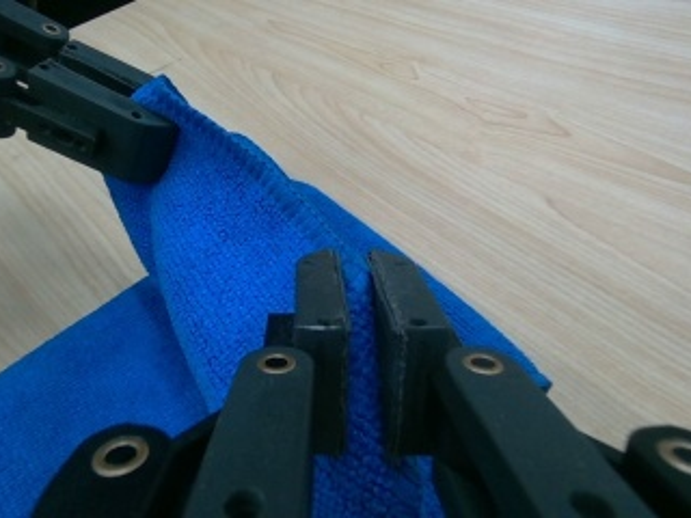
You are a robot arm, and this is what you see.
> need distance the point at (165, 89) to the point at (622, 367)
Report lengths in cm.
17.7 cm.
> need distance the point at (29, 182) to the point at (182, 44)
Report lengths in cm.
17.3 cm.
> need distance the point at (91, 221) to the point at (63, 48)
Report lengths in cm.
12.0 cm.
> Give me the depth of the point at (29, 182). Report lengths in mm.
268 mm.
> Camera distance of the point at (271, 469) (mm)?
49 mm.
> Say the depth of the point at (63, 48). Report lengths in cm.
14.0 cm.
